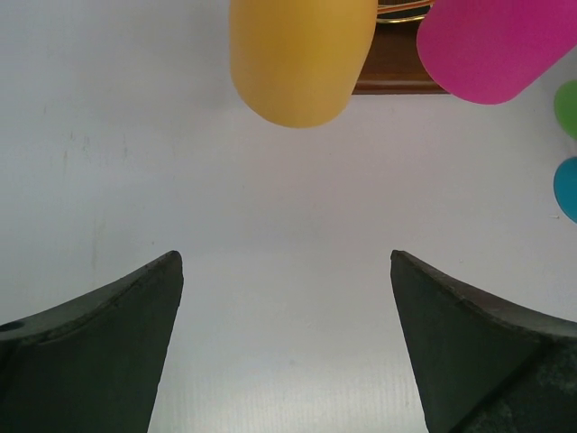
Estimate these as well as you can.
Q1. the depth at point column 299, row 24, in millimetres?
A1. The camera is 161 mm from point column 299, row 24.

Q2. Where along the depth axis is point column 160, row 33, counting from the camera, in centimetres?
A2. Looks like 32.6 cm.

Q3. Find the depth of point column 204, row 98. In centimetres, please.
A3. Looks like 31.9 cm.

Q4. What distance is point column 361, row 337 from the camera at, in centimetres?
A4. The depth is 29.7 cm.

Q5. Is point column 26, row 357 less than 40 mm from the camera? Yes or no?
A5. no

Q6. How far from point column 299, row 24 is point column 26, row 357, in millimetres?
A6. Roughly 159 mm in a straight line.

